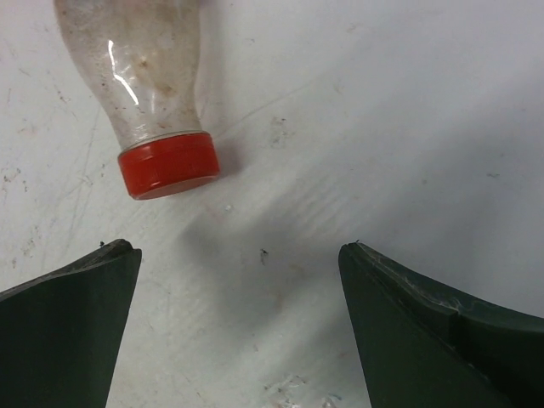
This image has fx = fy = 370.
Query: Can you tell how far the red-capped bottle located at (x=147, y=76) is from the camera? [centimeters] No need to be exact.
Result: 14 centimeters.
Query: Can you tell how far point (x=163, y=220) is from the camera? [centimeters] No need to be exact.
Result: 18 centimeters.
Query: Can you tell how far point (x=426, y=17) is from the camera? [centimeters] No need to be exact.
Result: 15 centimeters.
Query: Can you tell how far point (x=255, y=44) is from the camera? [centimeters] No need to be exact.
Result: 17 centimeters.
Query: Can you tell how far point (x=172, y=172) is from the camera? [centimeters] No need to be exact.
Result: 14 centimeters.
